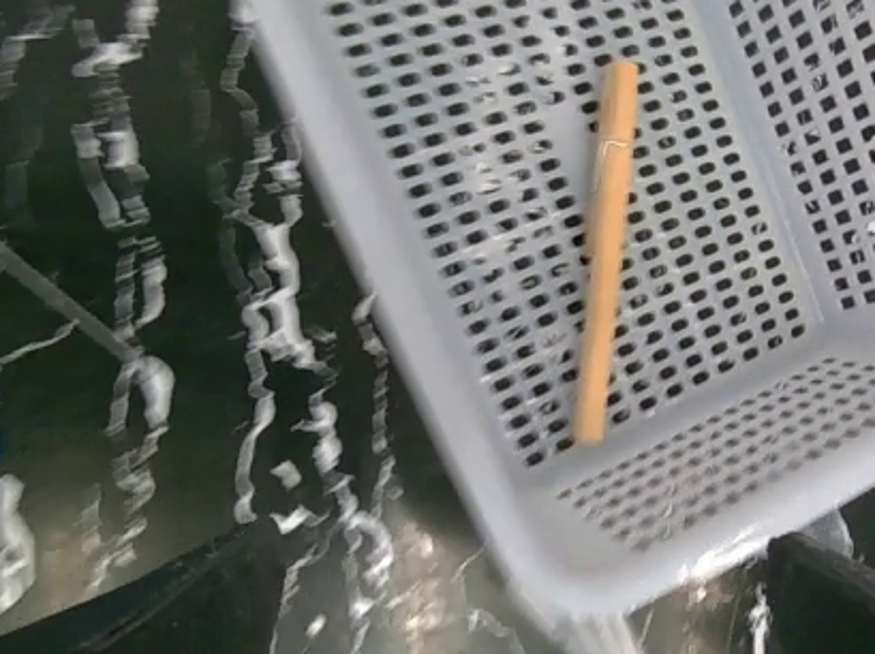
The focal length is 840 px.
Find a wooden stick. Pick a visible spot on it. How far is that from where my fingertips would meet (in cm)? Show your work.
Where the fingertips would meet: pixel (527, 548), depth ≈ 14.9 cm
Wooden stick: pixel (623, 73), depth ≈ 38.6 cm
Ahead = object depth − fingertip depth = 38.6 − 14.9 = 23.7 cm
Right of the fingertips ≈ 4.2 cm
Down from the fingertips ≈ -18.9 cm
Total distance = √(ahead² + right² + down²) = √(23.7² + 4.2² + (-18.9)²) = 30.6 cm
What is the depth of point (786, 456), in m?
0.342
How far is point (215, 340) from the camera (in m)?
0.355
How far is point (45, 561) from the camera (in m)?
0.335
